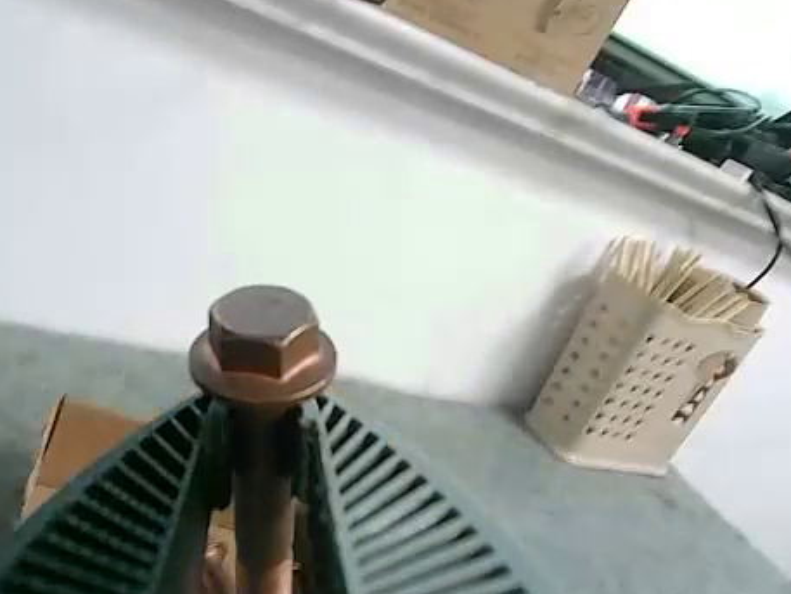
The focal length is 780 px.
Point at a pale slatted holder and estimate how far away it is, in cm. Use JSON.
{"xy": [643, 368], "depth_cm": 63.8}
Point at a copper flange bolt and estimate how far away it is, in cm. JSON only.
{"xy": [262, 359], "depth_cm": 11.3}
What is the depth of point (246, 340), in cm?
11.2
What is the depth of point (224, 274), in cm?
54.2
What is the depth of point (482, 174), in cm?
57.5
